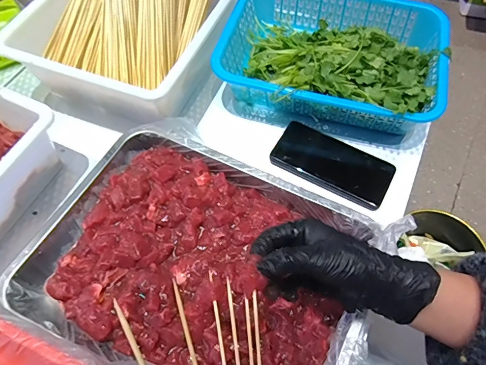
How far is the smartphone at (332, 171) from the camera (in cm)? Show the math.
Edge pixels: (278, 139), (388, 190)
Real size parallel to the image plane ≈ 16.5 cm
Size in pixels = √((388 − 278)² + (190 − 139)²) = 121 px
Focal length ≈ 380 px
Depth = focal length × real size / size in pixels = 380 × 16.5 / 121 = 51.8 cm
